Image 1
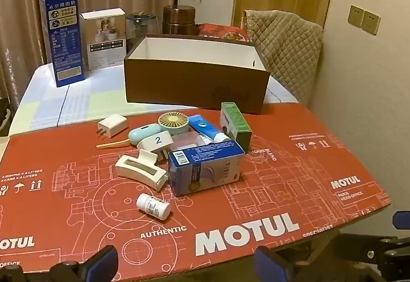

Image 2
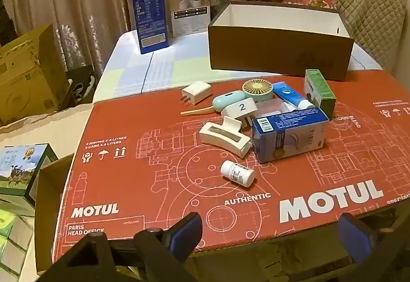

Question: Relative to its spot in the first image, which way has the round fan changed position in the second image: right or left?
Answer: Right.

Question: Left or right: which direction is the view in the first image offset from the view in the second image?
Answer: Right.

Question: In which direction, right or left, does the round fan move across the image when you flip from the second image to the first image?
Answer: Left.

